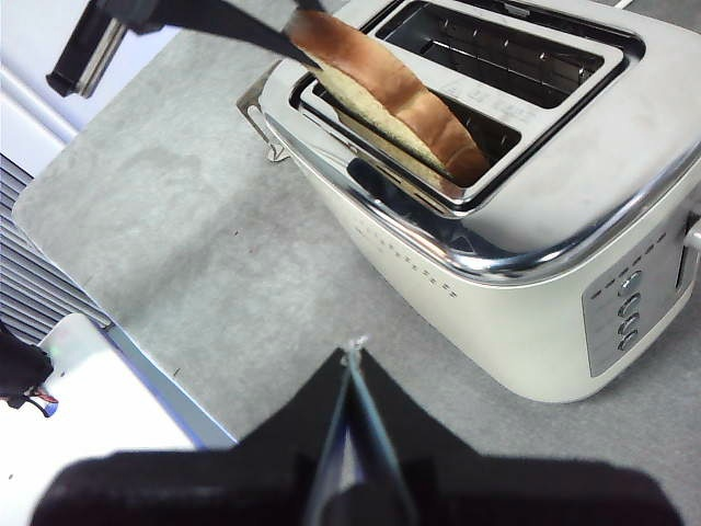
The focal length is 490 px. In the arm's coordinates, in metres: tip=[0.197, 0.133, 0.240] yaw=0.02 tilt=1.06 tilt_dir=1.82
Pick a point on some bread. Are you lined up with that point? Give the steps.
Bread: pixel (383, 92)
Where the gripper would land if lowered vertically: (495, 517)
Offset right in the image ≈ 0.009 m (measured parallel to the ground, though from here the point appears left of the landing spot)
Offset up in the image ≈ 0.119 m
Image right, in the arm's axes = (cos(yaw), sin(yaw)) = (cos(0.02), sin(0.02)) = (1.000, 0.020)
Image up, in the arm's axes = (-sin(yaw), cos(yaw)) = (-0.020, 1.000)
Move = offset right × image right + offset up × image up = 0.009 × (1.000, 0.020) + 0.119 × (-0.020, 1.000) = (0.007, 0.119) m
Goal = tip + move = (0.197, 0.133) + (0.007, 0.119) = (0.204, 0.252) m
Distance to move = √(0.007² + 0.119²) = 0.119 m
Lined up (within 0.02 m)? 0.119 ≥ 0.02, so no
